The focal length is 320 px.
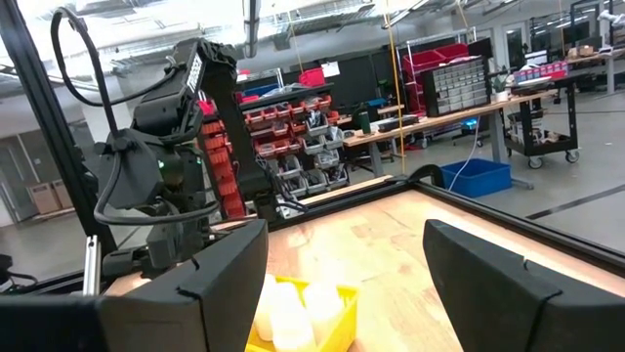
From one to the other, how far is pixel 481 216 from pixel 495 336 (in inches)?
21.45

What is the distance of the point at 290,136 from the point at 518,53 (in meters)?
4.17

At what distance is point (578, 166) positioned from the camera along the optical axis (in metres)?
2.73

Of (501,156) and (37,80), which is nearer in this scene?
(37,80)

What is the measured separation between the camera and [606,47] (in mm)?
4185

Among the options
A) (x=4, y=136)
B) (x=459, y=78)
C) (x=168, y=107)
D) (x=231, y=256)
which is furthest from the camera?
(x=4, y=136)

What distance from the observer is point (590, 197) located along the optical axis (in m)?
2.14

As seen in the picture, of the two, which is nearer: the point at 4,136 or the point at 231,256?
the point at 231,256

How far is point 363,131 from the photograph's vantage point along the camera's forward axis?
2.38 meters

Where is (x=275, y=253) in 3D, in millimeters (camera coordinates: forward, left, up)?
(599, 71, -145)

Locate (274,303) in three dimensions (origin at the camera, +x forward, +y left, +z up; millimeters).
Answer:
(321, 39, -129)

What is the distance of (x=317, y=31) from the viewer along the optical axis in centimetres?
452.8

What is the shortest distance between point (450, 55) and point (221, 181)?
2893 mm

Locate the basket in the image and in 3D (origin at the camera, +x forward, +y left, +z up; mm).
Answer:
(304, 313), at (306, 9, -132)

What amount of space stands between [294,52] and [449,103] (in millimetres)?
2820

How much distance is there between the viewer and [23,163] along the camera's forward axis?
4280mm

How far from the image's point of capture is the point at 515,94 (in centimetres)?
249.5

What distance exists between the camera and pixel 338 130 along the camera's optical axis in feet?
7.22
